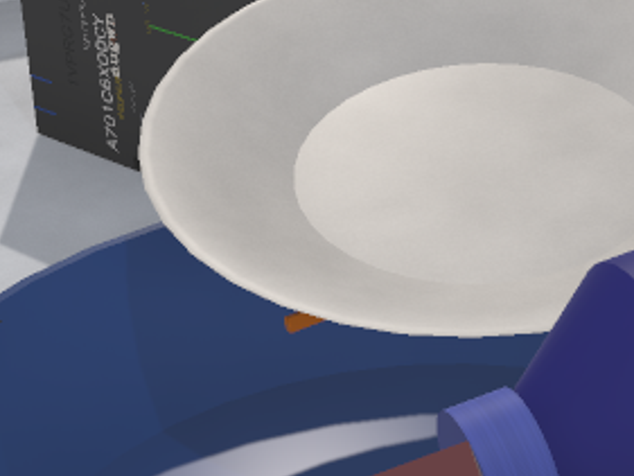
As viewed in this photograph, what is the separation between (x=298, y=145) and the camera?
20.08 inches

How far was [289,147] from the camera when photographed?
508 millimetres

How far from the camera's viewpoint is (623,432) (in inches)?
14.20

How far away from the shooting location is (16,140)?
685mm

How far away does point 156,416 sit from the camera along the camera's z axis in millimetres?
507

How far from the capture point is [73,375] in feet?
1.626

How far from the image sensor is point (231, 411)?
513mm

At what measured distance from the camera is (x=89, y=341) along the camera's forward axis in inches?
19.71

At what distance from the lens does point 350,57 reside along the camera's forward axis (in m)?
0.533
